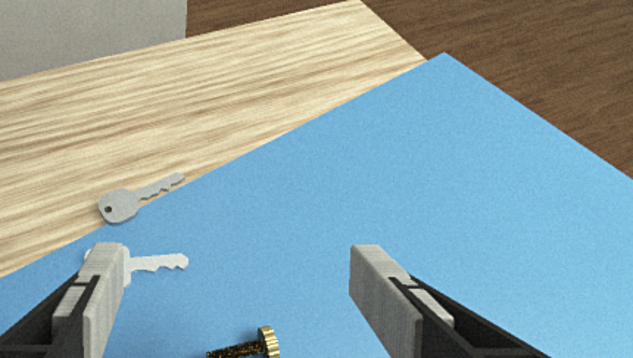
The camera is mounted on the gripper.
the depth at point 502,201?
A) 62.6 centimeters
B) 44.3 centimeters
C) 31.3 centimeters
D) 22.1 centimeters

C)

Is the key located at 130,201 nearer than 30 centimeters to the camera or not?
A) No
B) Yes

B)

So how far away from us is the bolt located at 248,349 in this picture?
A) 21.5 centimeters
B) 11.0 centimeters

A)

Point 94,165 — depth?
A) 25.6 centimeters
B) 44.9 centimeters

A)

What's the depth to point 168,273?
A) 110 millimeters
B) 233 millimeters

B)

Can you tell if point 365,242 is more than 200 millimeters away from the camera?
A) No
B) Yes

B)

